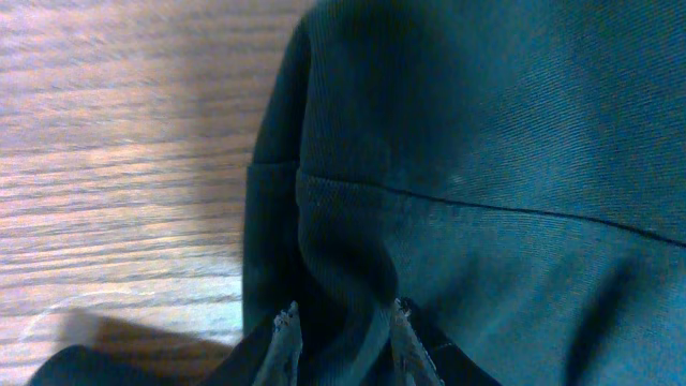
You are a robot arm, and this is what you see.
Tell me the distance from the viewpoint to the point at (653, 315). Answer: 0.126m.
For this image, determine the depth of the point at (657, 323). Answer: 0.126m.
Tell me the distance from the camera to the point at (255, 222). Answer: 0.114m.
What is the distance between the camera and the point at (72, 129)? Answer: 0.109m.
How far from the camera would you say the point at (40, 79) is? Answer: 0.106m.
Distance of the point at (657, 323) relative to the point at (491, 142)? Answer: 0.093m.
